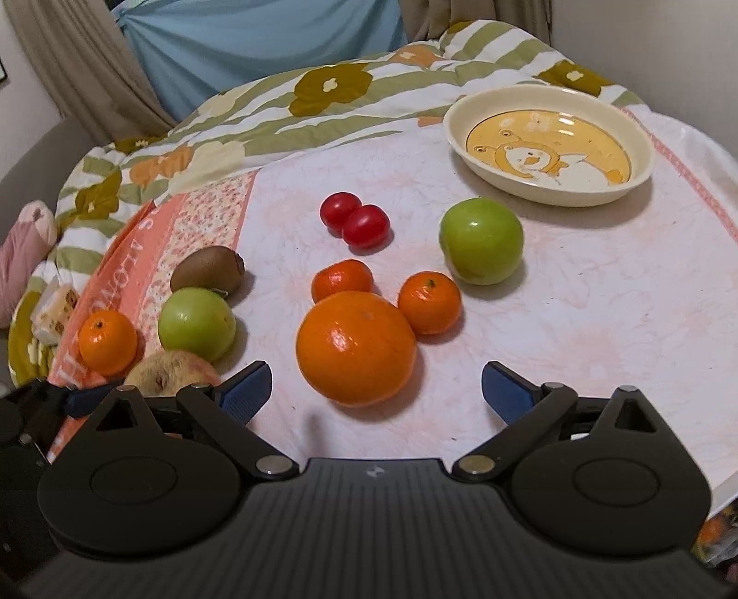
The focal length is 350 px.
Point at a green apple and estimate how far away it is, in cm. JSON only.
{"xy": [481, 240], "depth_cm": 18.1}
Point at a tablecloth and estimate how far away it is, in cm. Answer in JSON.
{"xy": [577, 295], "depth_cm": 18.9}
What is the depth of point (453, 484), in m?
0.05
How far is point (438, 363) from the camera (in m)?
0.19
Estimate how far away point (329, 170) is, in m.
0.33
